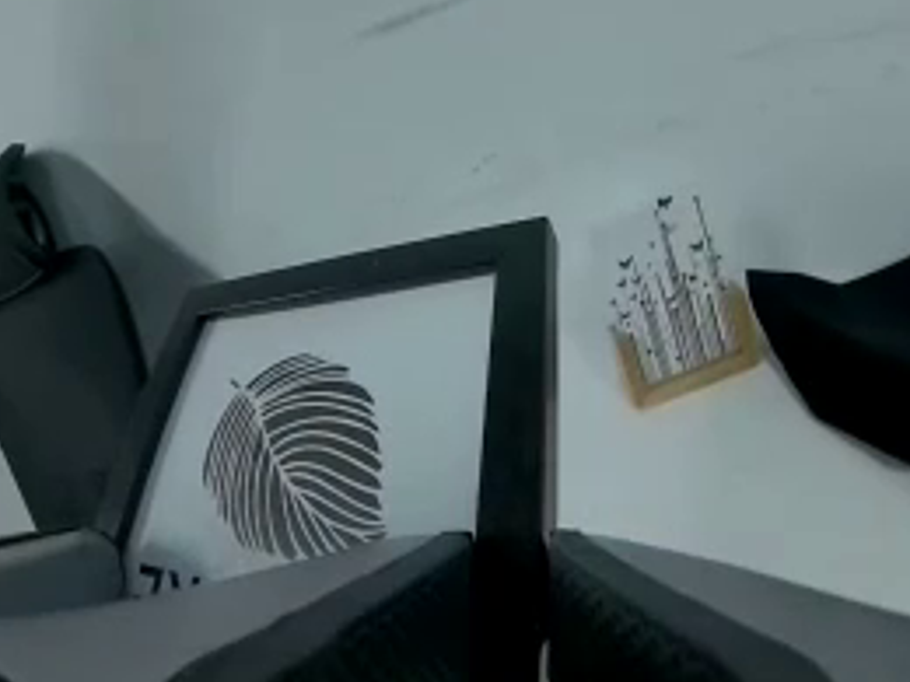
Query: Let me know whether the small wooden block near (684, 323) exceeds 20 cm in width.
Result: No
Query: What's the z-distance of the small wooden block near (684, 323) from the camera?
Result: 38.3 cm
